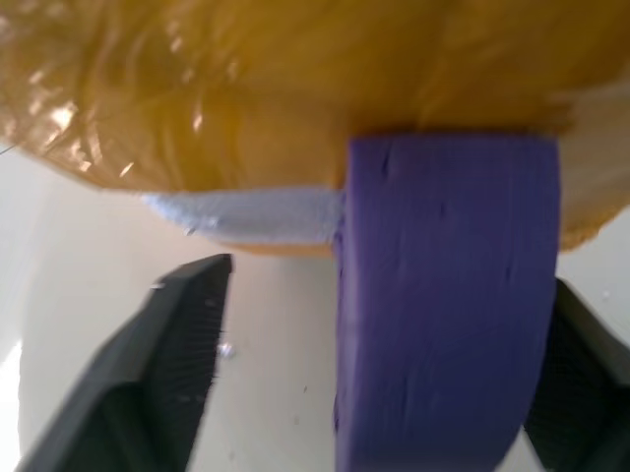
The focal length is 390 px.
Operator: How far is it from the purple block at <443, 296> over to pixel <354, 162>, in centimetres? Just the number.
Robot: 2.2
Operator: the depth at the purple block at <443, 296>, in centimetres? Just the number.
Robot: 5.4
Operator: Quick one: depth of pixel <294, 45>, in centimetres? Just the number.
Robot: 4.4
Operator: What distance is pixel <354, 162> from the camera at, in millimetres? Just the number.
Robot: 54
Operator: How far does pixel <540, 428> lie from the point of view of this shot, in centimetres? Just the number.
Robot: 7.3
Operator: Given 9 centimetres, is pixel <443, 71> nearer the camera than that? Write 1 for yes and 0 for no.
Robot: 1
